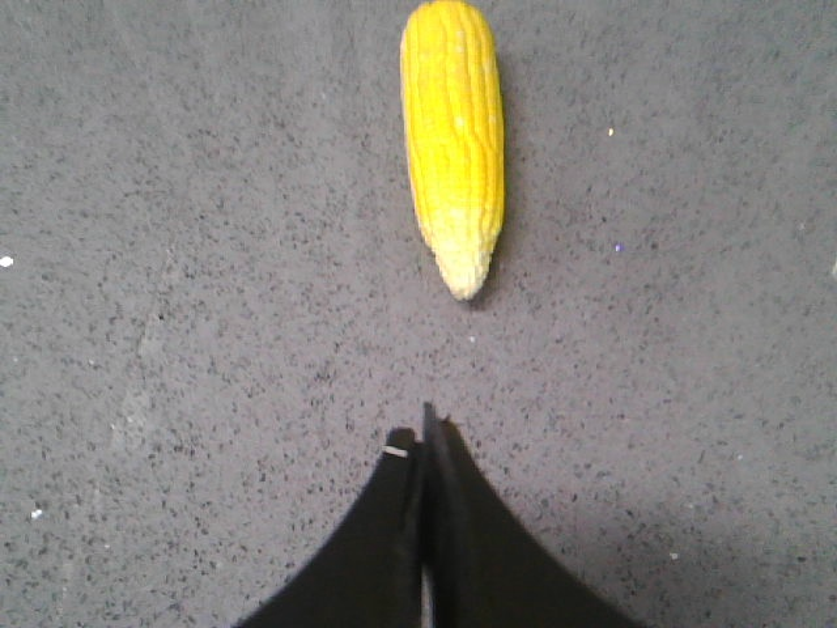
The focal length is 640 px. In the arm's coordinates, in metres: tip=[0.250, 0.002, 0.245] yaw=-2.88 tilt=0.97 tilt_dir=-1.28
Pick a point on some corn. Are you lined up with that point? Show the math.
Corn: pixel (451, 104)
Where the gripper would land, going straight down: (451, 610)
Error right in the image ≈ 0.011 m
Error up in the image ≈ 0.210 m
Image right, in the arm's axes = (cos(yaw), sin(yaw)) = (cos(-2.88), sin(-2.88)) = (-0.966, -0.259)
Image up, in the arm's axes = (-sin(yaw), cos(yaw)) = (0.259, -0.966)
Move = error right * image right + error up * image up = 0.011 * (-0.966, -0.259) + 0.210 * (0.259, -0.966) = (0.044, -0.206) m
Target = tip + move = (0.250, 0.002) + (0.044, -0.206) = (0.294, -0.204) m
Length of the move = sqrt(0.044^2 + (-0.206)^2) = 0.211 m
Lined up (within 0.02 m)? 0.211 >= 0.02, so no
